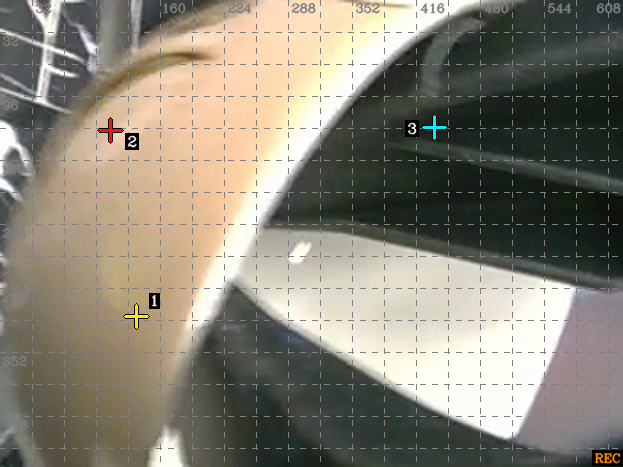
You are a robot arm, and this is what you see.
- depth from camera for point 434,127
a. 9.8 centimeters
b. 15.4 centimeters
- b. 15.4 centimeters
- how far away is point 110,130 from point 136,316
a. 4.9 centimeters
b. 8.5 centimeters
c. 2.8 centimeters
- c. 2.8 centimeters
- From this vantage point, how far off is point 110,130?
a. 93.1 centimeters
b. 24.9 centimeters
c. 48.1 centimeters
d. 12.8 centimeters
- d. 12.8 centimeters
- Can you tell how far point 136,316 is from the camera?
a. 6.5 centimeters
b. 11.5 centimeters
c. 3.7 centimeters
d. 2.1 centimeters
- b. 11.5 centimeters
